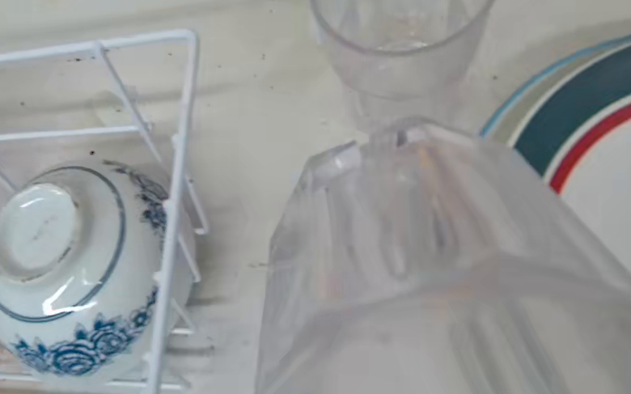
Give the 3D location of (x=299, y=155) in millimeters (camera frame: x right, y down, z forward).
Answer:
(-12, -22, 324)

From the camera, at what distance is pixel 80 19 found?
0.400m

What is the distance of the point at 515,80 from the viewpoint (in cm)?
32.5

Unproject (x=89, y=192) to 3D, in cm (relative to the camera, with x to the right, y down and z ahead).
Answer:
(-10.9, -0.1, 24.8)

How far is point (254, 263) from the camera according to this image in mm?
303

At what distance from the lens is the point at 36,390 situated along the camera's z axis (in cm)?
29.3

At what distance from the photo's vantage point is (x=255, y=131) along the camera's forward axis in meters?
0.337

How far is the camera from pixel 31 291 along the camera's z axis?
231mm

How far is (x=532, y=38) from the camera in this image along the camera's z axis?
33.4 cm

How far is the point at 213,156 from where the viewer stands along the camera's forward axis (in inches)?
13.16

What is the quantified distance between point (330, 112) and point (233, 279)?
0.364 feet

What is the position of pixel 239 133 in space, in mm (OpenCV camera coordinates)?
(-50, -36, 338)

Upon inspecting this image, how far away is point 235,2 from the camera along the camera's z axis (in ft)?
1.248
